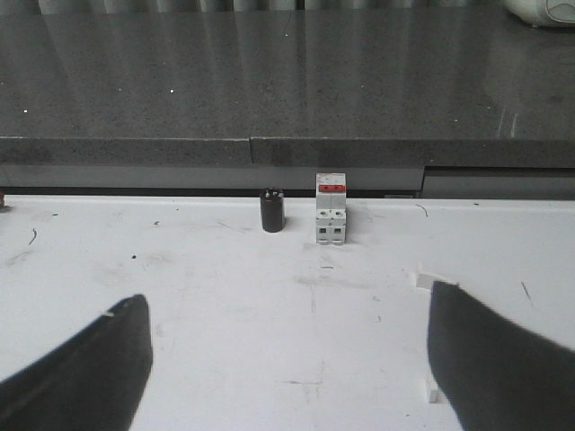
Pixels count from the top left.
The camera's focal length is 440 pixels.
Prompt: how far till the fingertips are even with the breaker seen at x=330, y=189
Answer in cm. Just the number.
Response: 40

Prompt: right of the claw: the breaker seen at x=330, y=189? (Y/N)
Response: Y

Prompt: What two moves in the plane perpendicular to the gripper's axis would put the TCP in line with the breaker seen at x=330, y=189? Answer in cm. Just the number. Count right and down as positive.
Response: [5, 9]

